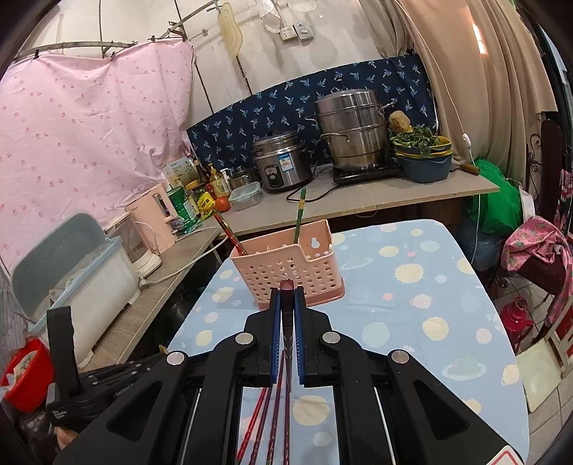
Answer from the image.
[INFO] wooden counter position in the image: (358, 205)
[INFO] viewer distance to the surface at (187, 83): 103.7 cm
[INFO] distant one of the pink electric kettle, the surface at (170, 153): The surface at (170, 153)
